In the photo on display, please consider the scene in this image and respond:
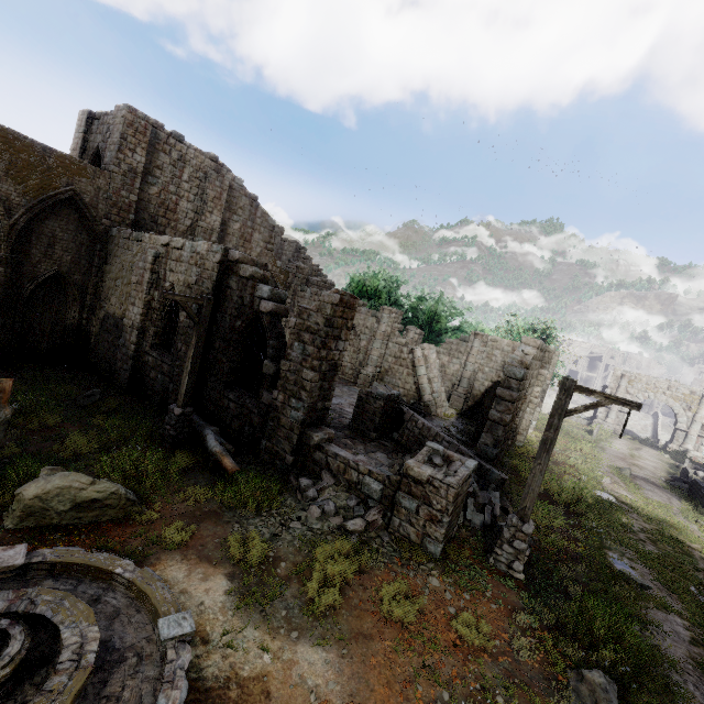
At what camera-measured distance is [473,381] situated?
87.1 ft

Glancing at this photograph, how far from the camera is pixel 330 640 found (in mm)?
5430

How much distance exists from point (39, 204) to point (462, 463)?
20.2 m

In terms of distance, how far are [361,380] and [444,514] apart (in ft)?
57.3

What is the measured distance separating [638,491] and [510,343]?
37.6 feet

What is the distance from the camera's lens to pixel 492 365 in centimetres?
2612

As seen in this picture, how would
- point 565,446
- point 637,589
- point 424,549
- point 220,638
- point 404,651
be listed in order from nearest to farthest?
point 220,638
point 404,651
point 424,549
point 637,589
point 565,446

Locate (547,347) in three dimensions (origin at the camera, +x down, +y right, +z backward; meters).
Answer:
(-0.27, 10.77, -19.42)

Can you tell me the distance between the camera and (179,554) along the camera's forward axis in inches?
259

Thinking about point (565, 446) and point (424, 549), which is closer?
point (424, 549)

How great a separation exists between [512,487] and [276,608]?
10610 mm

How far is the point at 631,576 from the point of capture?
9.20 m

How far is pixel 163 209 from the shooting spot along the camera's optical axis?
66.5 ft

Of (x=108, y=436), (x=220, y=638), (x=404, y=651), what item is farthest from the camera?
(x=108, y=436)

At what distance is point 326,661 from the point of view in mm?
5148

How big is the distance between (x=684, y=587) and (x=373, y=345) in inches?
734

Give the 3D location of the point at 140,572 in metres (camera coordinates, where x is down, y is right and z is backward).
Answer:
(3.39, -3.26, -5.41)

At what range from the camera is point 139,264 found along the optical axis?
15.8m

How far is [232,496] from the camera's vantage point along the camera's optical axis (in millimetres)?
8172

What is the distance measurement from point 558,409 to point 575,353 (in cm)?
7111

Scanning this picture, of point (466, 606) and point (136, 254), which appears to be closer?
point (466, 606)

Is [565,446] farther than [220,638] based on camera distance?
Yes

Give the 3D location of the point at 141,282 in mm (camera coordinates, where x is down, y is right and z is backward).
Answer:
(-3097, -9341, -15609)
